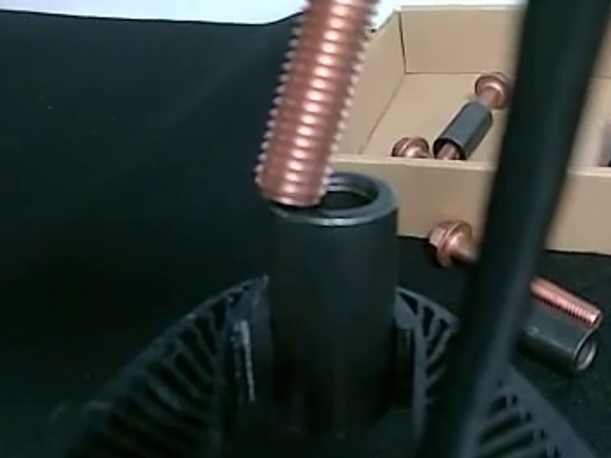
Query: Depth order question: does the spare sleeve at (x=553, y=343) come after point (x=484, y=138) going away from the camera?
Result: no
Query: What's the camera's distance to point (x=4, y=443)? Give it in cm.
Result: 28.7 centimetres
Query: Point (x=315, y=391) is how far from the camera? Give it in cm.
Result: 11.8 centimetres
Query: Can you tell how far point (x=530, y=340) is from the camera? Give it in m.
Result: 0.258 metres
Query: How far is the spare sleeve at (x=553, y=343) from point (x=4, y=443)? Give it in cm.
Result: 19.3 centimetres
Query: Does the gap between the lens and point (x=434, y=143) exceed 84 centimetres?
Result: no
